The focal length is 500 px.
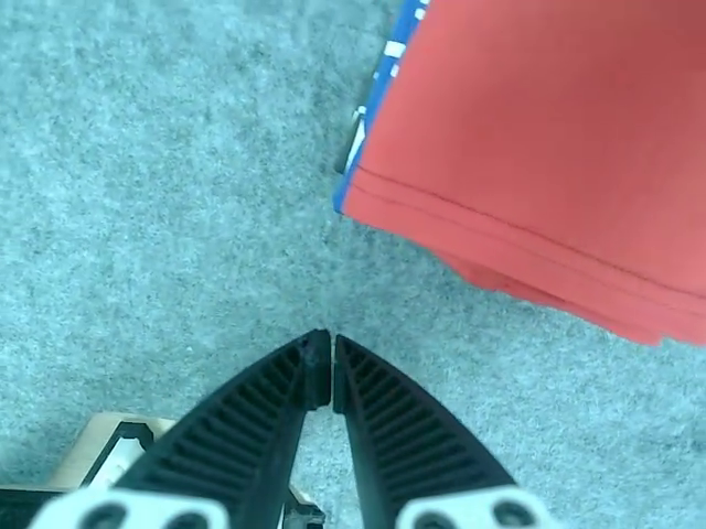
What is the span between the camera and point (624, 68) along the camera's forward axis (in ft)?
0.525

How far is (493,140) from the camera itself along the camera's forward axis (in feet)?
0.557

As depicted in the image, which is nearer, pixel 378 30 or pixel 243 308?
pixel 378 30

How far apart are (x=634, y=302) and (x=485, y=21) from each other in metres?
0.112

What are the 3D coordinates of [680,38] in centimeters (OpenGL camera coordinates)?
(10.0, 7.2, -15.7)

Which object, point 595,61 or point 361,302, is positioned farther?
point 361,302

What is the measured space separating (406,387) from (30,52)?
0.201 metres

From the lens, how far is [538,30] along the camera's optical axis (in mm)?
157

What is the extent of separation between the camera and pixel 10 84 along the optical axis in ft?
0.660

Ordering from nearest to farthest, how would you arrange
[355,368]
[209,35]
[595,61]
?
[355,368], [595,61], [209,35]

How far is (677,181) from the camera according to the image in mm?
169

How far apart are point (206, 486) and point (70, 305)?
0.194 m

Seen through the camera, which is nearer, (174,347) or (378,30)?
(378,30)

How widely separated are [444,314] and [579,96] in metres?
0.117

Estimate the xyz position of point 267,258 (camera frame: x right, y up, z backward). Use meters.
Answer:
(-0.045, 0.003, -0.231)

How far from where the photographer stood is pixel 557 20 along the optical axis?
0.512 feet

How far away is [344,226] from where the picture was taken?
226 millimetres

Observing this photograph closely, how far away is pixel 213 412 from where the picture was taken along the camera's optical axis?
0.098 m

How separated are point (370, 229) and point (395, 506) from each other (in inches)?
6.21

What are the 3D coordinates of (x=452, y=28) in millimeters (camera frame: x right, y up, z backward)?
(28, 76, -160)

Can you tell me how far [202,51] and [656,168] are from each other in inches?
6.86

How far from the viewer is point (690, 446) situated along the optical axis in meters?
0.277

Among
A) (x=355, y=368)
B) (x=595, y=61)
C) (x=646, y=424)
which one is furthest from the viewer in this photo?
(x=646, y=424)
